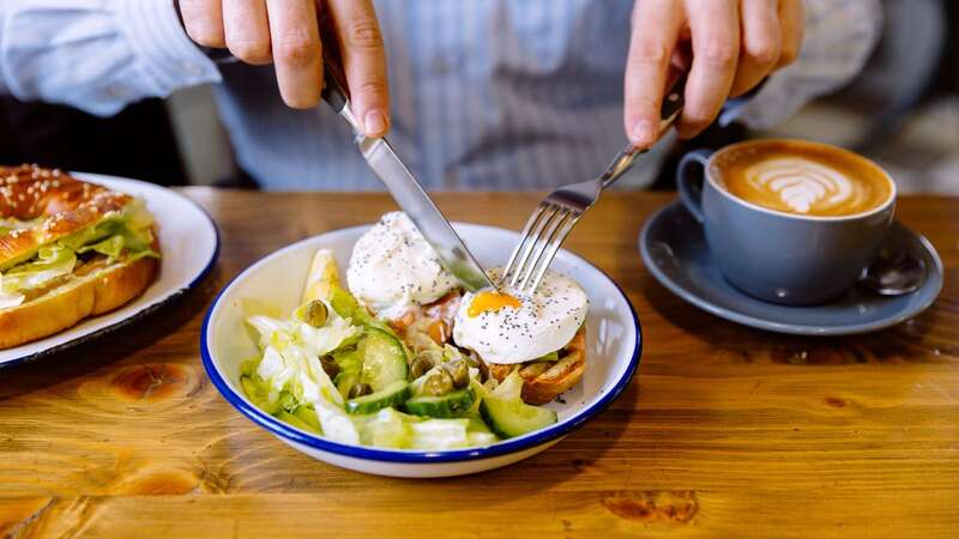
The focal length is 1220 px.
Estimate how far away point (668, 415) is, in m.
0.573
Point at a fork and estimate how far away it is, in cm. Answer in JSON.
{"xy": [572, 209], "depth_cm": 60.0}
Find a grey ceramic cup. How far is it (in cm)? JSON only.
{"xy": [782, 238], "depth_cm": 62.1}
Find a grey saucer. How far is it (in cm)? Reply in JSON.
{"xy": [721, 300], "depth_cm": 65.2}
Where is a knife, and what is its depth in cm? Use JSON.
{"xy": [404, 183], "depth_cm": 57.9}
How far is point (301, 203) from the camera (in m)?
0.768
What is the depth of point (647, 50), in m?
0.622
